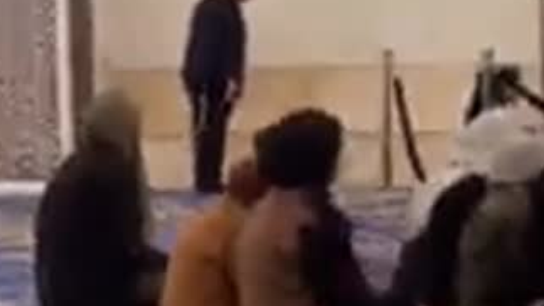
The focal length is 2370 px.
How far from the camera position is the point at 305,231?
510 cm

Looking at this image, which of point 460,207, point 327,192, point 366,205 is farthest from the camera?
point 366,205

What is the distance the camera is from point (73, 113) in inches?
486

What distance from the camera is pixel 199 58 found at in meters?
11.6

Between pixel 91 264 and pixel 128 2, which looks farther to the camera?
pixel 128 2

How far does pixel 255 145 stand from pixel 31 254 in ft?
12.5

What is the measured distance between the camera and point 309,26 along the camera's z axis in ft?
44.1

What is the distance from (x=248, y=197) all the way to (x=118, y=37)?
26.2 ft

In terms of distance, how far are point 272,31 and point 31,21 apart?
1.62m

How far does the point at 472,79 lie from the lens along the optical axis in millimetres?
13026

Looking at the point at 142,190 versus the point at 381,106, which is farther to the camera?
the point at 381,106

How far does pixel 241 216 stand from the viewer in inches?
213

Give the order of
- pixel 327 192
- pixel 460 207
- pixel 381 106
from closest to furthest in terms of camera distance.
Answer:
pixel 327 192 < pixel 460 207 < pixel 381 106

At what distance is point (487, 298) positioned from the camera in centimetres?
605

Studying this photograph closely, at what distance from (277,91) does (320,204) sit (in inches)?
325

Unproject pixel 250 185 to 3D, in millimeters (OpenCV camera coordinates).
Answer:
(-50, 75, 5429)

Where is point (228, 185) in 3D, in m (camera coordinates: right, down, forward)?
(-0.10, 0.08, 5.57)

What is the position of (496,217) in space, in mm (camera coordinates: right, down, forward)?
(560, 162, 5898)

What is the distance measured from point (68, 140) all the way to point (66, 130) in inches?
2.8

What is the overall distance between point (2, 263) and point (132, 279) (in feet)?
6.99

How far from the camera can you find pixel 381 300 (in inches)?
211

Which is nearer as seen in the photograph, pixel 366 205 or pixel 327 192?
pixel 327 192

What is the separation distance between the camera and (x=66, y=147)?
486 inches
